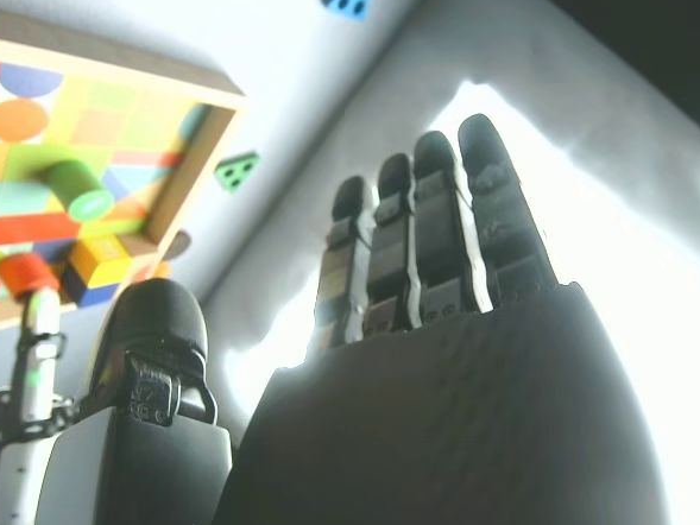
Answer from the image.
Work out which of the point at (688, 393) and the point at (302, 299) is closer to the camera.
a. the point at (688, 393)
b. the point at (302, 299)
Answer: a
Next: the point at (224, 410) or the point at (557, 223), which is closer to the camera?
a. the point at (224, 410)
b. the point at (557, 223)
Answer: b
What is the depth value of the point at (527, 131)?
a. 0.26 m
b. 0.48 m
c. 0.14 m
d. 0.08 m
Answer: b
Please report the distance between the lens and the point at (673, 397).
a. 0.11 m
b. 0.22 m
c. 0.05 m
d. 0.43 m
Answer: d
